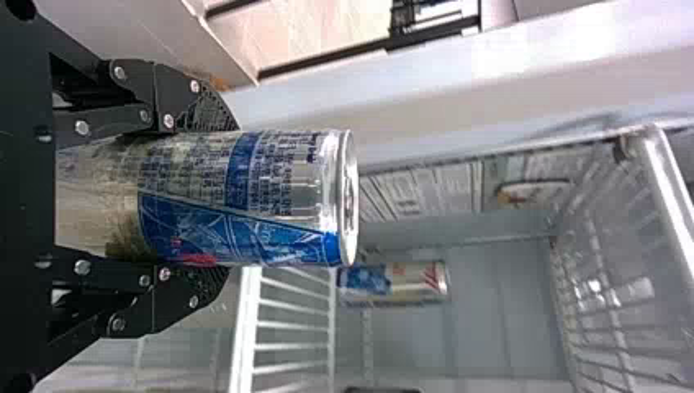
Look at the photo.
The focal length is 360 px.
Which one is deeper in the image, pixel [226, 156] or pixel [536, 218]?
pixel [536, 218]
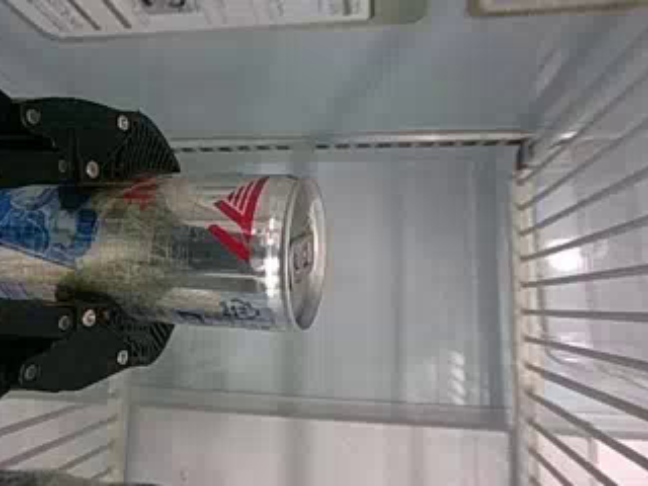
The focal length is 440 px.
Which one is deeper in the image, pixel [442, 369] or the can at pixel [219, 254]?
pixel [442, 369]
